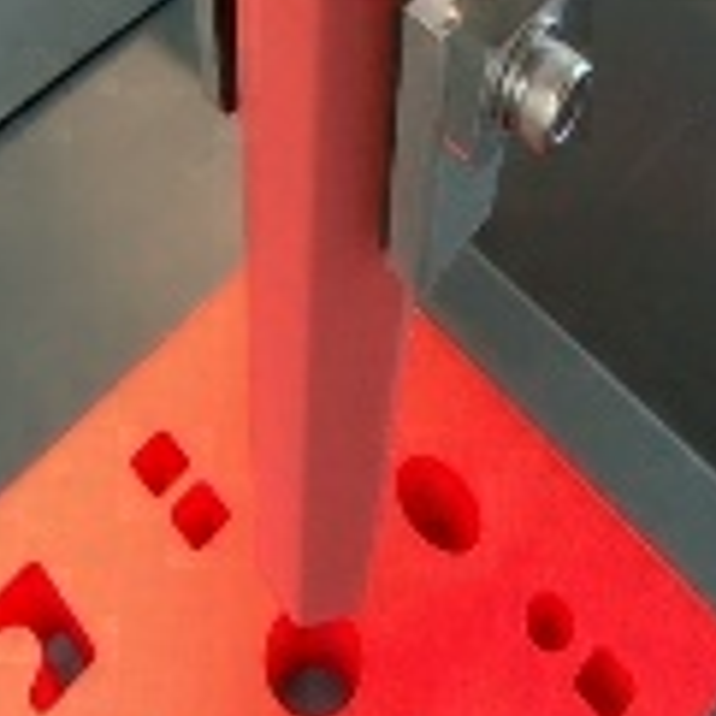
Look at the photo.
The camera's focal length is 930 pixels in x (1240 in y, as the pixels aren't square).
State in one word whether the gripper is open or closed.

Closed

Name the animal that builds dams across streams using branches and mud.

The beaver builds dams from branches and mud.

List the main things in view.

Red bar, red-orange board with holes, metal gripper parts, bolt

the spot at x=263, y=612 vs the spot at x=144, y=8, which is further away

The spot at x=144, y=8

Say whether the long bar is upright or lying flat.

Upright

Which has the larger distance to the camera, the spot at x=156, y=257 or the rod located at x=316, y=316?

The spot at x=156, y=257

Along the viewing direction, how far away is the spot at x=340, y=133?

Approx. 12.6 cm

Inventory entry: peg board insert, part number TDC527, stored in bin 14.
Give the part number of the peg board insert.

TDC527

between the spot at x=322, y=381 and the spot at x=665, y=310 which is further from camera

The spot at x=665, y=310

